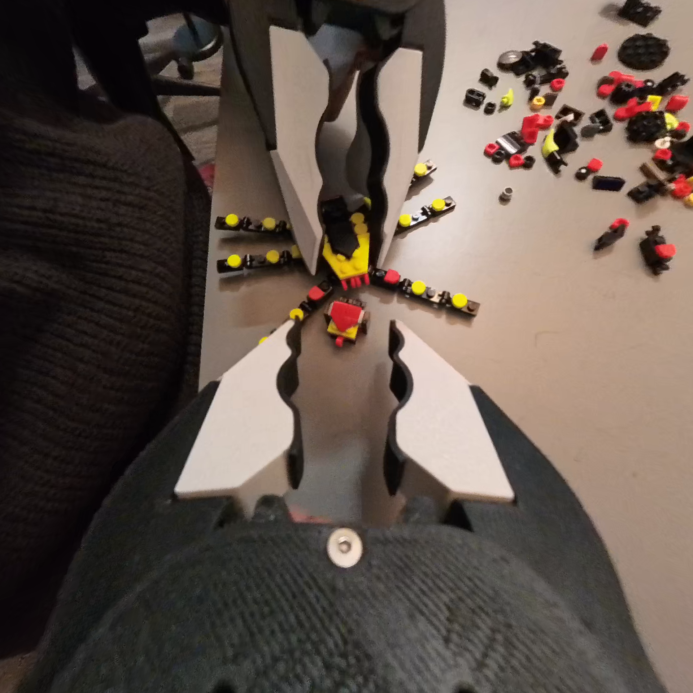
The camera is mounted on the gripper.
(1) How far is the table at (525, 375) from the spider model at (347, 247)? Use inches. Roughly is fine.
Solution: 5 inches
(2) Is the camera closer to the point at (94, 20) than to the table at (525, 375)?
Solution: no
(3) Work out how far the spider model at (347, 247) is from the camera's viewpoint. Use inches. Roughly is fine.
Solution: 7 inches
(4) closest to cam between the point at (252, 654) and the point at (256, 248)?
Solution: the point at (252, 654)
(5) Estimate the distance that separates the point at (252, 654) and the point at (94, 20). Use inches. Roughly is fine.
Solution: 16 inches
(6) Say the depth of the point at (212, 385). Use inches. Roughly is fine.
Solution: 4 inches
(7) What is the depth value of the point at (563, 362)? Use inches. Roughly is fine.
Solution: 6 inches
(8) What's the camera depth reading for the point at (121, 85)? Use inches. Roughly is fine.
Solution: 11 inches
